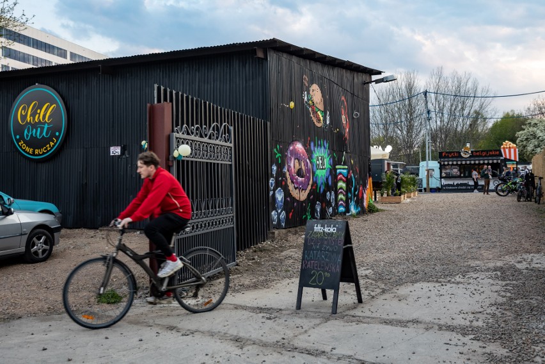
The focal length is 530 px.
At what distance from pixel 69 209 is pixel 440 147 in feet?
161

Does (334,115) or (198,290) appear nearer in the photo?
(198,290)

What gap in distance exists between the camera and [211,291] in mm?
6996

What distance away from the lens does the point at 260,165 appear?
1182 cm

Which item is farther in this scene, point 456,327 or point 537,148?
point 537,148

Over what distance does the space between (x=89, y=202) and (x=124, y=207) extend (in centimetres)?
123

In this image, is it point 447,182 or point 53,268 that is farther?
point 447,182

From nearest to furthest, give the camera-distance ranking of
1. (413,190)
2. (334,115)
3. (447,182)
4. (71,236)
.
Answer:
1. (71,236)
2. (334,115)
3. (413,190)
4. (447,182)

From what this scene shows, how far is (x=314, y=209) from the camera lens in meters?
15.0

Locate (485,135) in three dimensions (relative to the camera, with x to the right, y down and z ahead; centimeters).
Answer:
(2312, -503, 5794)

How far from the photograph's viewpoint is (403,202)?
83.7ft

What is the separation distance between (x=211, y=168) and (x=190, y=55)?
627cm

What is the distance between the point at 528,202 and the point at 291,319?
2039 cm

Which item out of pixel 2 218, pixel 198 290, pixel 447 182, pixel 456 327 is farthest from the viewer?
pixel 447 182

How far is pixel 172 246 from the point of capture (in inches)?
239

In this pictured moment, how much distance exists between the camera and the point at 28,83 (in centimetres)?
1576

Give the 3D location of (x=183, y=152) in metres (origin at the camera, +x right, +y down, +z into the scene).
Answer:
(-1.17, -0.38, 7.01)

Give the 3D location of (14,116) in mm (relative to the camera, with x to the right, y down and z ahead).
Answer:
(-7517, -1891, 15570)

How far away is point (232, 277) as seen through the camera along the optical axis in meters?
8.13

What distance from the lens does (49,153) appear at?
15.1 meters

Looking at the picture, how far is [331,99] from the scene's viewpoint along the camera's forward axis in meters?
16.9

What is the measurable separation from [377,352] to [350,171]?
46.9 feet

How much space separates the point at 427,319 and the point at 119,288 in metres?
3.23
